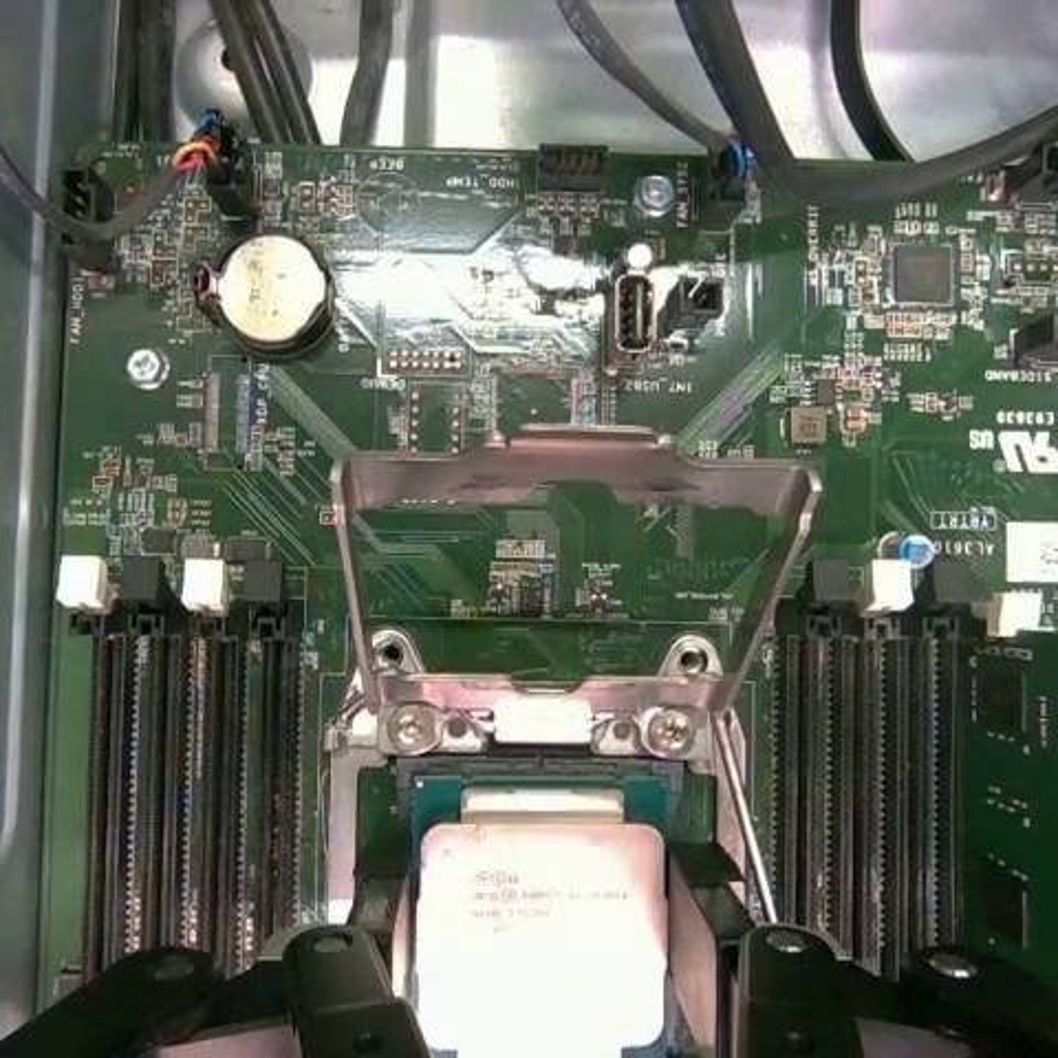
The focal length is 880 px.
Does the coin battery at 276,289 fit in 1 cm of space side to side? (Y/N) N
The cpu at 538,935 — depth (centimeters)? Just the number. 14.6
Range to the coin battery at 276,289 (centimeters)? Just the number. 15.9
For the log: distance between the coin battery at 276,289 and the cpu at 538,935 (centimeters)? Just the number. 12.2
